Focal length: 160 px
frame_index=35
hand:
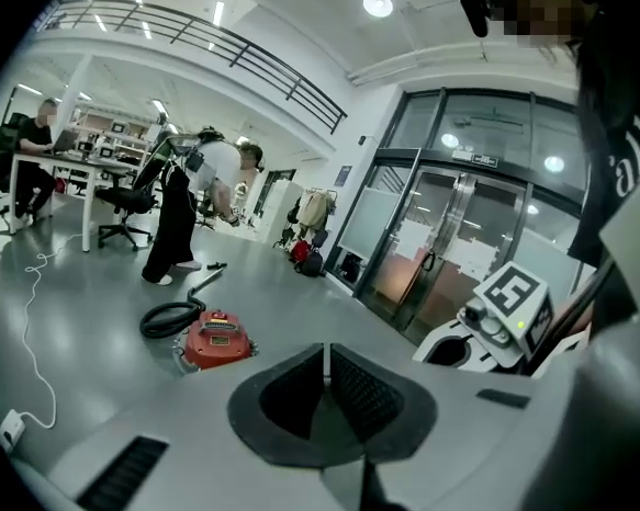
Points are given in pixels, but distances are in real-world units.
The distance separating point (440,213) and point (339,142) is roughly 9.4 feet.
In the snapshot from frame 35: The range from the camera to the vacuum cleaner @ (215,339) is 1.6 feet.
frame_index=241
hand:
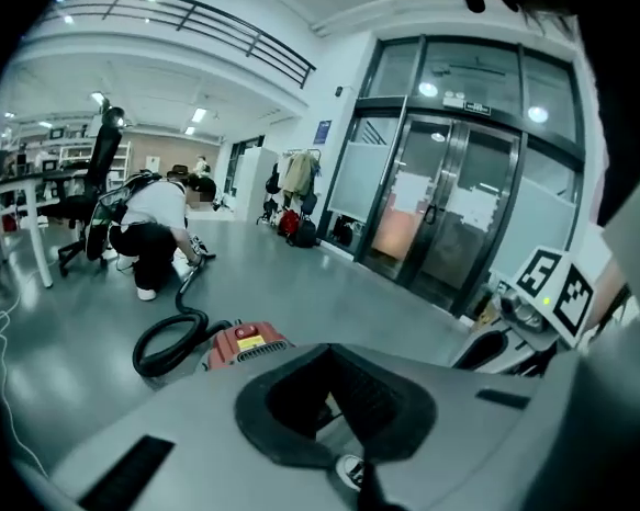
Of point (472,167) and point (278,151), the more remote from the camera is point (278,151).
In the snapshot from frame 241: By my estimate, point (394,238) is 7.4 feet from the camera.
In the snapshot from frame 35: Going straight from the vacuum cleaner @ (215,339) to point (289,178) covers 18.9 feet.
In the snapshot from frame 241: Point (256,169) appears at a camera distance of 10.6 feet.
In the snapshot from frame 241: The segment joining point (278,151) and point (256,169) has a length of 2.4 feet.
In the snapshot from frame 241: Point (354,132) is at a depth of 8.5 feet.
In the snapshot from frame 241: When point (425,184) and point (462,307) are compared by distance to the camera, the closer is point (462,307).
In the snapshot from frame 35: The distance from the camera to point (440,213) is 6.4 feet.
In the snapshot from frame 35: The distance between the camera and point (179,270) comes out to 4.5 feet.
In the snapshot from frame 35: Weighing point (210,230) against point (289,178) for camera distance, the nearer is point (210,230).
